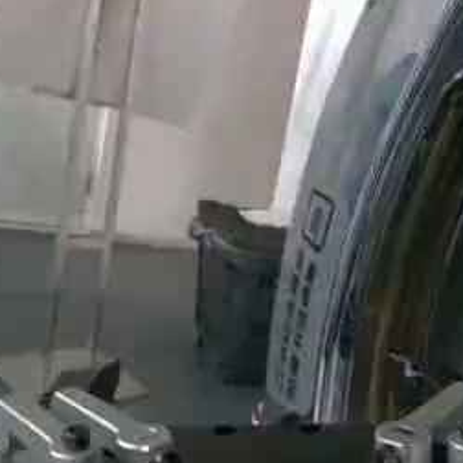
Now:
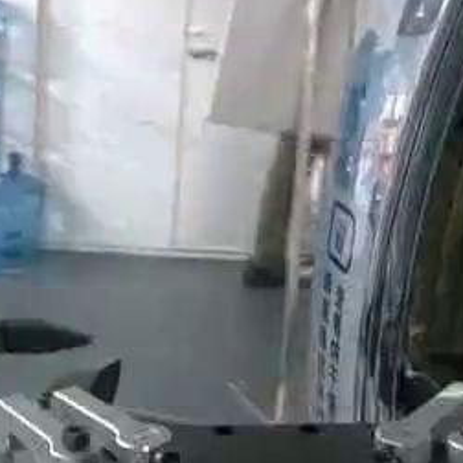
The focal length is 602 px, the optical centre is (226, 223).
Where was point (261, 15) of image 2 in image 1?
out of view
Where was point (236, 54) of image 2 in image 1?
[10, 2]
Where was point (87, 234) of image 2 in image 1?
out of view
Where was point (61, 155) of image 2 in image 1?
out of view
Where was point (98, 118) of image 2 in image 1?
out of view
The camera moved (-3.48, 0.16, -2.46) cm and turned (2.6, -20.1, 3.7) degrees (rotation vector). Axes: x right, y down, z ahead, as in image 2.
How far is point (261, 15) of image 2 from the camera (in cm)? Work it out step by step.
Match in image 1: out of view, so can't triangulate
Depth ≈ 112.4 cm
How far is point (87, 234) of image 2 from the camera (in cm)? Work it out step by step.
Match in image 1: out of view, so can't triangulate
Depth ≈ 245.5 cm
